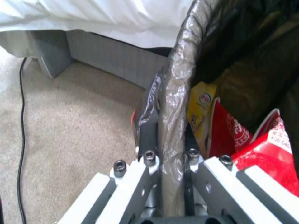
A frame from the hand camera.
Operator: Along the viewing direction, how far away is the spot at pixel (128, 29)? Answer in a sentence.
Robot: The depth of the spot at pixel (128, 29) is 41.5 centimetres.
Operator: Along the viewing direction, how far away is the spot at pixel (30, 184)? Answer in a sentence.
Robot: The depth of the spot at pixel (30, 184) is 44.1 centimetres.
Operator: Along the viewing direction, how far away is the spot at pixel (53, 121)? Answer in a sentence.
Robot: The depth of the spot at pixel (53, 121) is 56.9 centimetres.
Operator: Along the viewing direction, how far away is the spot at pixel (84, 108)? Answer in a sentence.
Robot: The depth of the spot at pixel (84, 108) is 61.1 centimetres.
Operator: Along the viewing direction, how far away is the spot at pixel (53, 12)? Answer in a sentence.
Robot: The depth of the spot at pixel (53, 12) is 38.6 centimetres.
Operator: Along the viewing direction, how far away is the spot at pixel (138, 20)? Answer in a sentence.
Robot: The depth of the spot at pixel (138, 20) is 37.4 centimetres.
